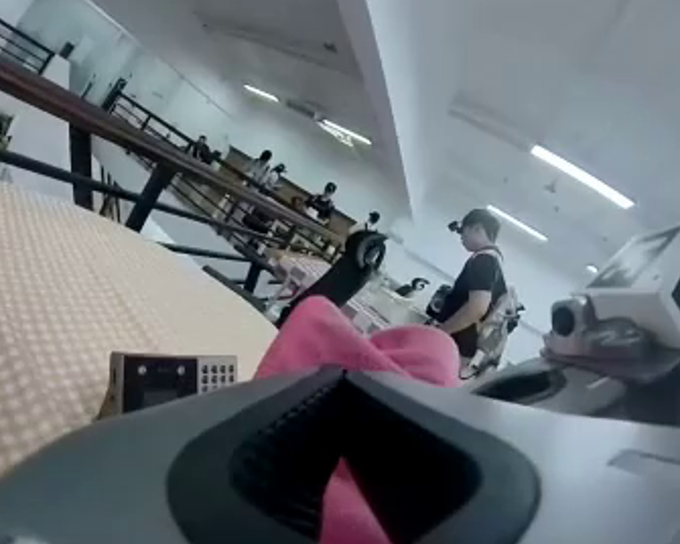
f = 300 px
Assess if the small dark box located at (x=175, y=380) is at a larger distance from the camera than point (x=469, y=191). (yes/no)
no

Assess if point (x=409, y=151) is at a larger distance from the camera than point (x=486, y=149). (yes/no)
no

Assess if point (x=65, y=212) is at a larger distance from the camera than point (x=569, y=53). (yes/no)
no

Assess if point (x=415, y=17) is at a larger distance from the camera than point (x=557, y=122). (yes/no)
no

Based on this photo, what's the distance between the small dark box located at (x=175, y=380) and point (x=557, y=122) (metres)?
4.77

